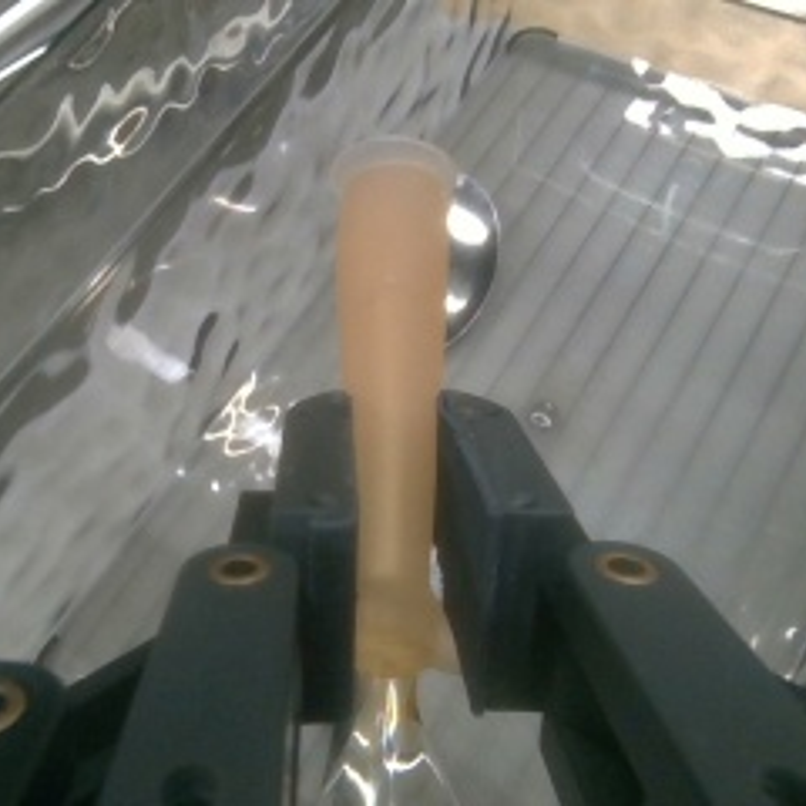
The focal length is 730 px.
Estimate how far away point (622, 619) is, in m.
0.062
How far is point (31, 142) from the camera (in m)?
0.168
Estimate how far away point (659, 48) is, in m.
0.228
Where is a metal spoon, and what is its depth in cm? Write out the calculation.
Location: (475, 226)
Opposite edges: (469, 328), (475, 180)
Apparent size = √((475 - 469)² + (328 - 180)²) = 148 px
Actual size ≈ 4.0 cm
Depth = focal length × actual size / apparent size = 730 × 4.0 / 148 = 19.7 cm
